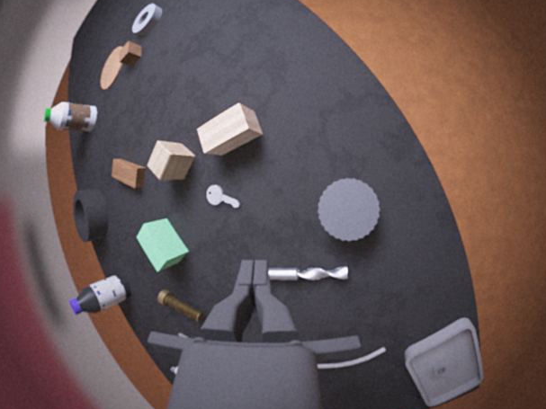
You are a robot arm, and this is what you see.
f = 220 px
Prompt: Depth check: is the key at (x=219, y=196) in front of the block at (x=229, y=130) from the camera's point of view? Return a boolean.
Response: false

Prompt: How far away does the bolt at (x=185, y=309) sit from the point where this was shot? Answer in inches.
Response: roughly 10.5 in

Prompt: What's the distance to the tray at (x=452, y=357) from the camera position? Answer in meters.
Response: roughly 0.152 m

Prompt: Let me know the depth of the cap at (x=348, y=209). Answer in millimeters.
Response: roughly 166 mm

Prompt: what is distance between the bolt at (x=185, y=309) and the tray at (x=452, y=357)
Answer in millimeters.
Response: roughly 365 mm

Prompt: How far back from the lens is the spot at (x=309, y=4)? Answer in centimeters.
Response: roughly 79.1 cm

